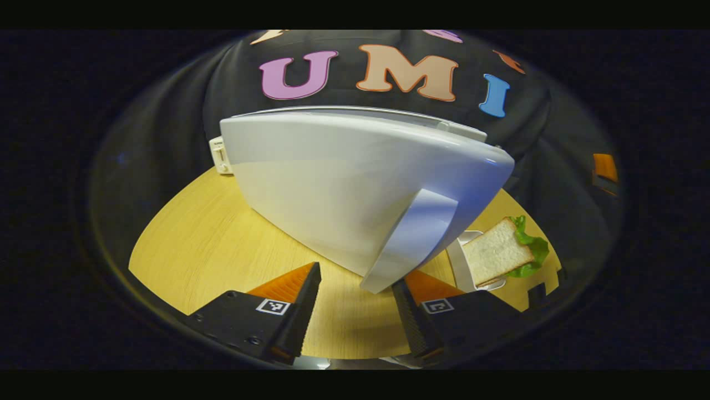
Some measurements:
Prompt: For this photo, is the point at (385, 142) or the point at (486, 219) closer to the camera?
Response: Closer: the point at (385, 142)

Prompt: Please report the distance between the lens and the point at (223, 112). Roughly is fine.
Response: Close to 0.48 m.

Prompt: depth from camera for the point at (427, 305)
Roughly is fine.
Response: I'd say 0.07 m.

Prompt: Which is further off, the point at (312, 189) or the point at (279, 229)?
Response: Farther: the point at (279, 229)

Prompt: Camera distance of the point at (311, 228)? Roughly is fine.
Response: Looks like 0.20 m.

